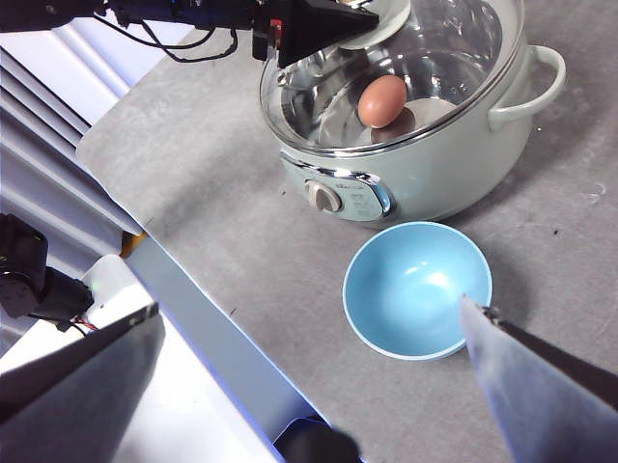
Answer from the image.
Q: Could you estimate how far the spot at (281, 193) is from the camera (cm)? Number only.
A: 54.0
Q: what depth is the blue plate near (416, 289) at
Use cm. Number only.
A: 39.8
Q: How far does the camera sit from the pale green steamer near (440, 183) (cm)? Number only.
A: 36.1
Q: closer to camera: the brown egg near (383, 100) or the spot at (18, 147)?
A: brown egg near (383, 100)
Q: Tell me the distance from the camera to the spot at (132, 328). Use cm. Number only.
A: 10.9
Q: Give the 3D distance separating the blue plate near (416, 289) and the pale green steamer near (440, 183). Use cm. Number only.
A: 10.1
Q: The spot at (464, 73): more than 100 cm from the lens or not? Reply YES or NO.
A: NO
